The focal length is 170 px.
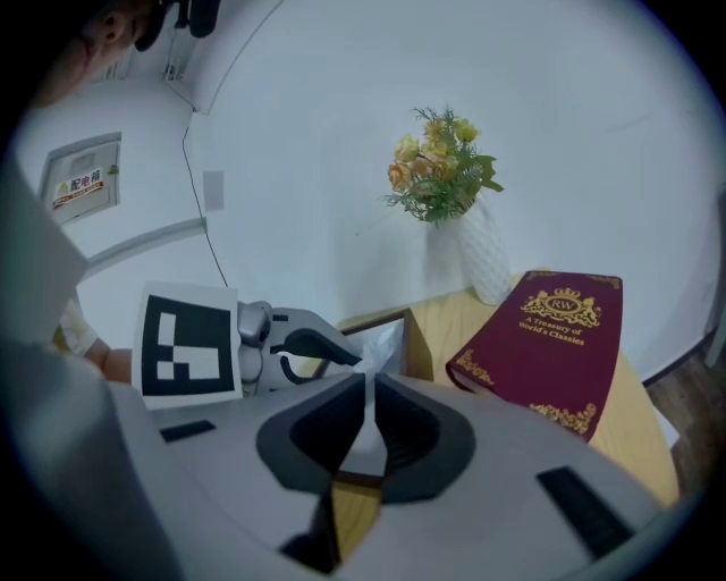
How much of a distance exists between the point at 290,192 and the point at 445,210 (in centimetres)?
46.3

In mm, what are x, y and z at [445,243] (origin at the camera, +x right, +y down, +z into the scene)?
(172, -98, 346)

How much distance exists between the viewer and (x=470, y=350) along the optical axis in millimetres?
171

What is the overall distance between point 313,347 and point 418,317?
257 mm

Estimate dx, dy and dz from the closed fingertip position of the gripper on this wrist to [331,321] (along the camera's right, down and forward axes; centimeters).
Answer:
(-11.9, 6.8, 50.8)

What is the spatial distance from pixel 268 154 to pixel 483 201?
644 mm

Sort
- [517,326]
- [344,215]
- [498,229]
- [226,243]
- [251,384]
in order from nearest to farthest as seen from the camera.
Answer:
[251,384] → [517,326] → [498,229] → [344,215] → [226,243]

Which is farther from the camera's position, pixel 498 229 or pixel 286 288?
pixel 286 288

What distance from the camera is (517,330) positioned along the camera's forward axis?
0.498 ft

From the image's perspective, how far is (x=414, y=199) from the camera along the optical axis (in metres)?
0.21

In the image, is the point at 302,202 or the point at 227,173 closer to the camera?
the point at 302,202

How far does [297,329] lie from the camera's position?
0.516ft

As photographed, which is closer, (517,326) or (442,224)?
(517,326)

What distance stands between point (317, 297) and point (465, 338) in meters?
0.49

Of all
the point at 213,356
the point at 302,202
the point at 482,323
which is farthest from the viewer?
the point at 302,202

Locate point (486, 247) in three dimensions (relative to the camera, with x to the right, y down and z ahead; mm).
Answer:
(180, -61, 223)

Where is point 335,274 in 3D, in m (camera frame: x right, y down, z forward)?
(-0.094, -0.045, 0.516)

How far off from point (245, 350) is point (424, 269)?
375mm

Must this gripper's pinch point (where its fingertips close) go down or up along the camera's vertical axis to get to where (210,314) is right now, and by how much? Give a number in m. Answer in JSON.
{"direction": "up", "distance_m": 0.037}

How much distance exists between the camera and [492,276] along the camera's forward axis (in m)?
0.24

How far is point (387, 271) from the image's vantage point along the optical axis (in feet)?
1.44

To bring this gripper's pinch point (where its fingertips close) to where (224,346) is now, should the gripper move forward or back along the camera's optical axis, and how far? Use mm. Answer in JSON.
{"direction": "back", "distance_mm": 22}

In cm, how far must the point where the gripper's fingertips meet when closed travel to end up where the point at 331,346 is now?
7.6

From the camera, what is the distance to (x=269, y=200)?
51.9cm

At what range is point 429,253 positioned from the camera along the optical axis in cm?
37.1

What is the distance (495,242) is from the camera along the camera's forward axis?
217 mm

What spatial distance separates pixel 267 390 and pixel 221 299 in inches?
3.09
